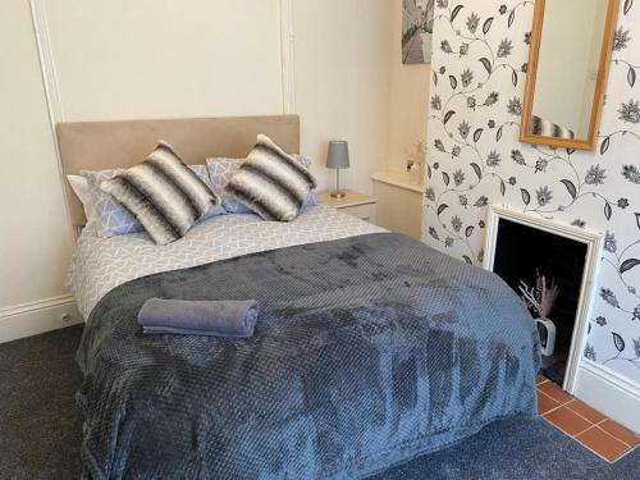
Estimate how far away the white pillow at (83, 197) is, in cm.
292.4
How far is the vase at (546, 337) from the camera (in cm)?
275.2
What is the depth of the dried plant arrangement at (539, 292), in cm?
285.4
